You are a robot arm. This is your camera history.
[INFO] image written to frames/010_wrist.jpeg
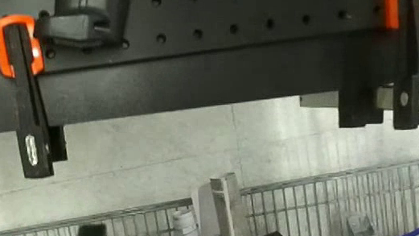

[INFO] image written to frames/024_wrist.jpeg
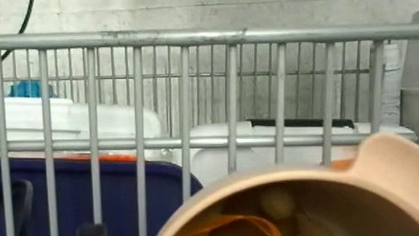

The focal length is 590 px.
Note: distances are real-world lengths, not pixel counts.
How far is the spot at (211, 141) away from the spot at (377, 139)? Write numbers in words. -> eighty millimetres
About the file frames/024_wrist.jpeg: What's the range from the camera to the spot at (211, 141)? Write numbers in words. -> two hundred fifty-eight millimetres
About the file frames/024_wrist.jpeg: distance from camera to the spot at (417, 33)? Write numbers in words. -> two hundred forty-four millimetres
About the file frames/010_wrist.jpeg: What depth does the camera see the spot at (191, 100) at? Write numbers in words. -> four hundred thirty-one millimetres
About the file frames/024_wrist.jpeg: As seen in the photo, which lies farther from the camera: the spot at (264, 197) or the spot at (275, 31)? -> the spot at (275, 31)
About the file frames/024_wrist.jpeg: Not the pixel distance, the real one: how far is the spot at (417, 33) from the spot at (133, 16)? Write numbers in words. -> seven hundred fifty-six millimetres
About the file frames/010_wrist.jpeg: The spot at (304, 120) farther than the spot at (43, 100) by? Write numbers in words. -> eight hundred fourteen millimetres
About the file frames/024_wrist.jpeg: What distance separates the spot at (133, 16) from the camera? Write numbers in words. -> nine hundred sixty-one millimetres
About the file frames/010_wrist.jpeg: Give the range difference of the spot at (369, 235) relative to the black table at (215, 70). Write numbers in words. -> six hundred seventy-four millimetres
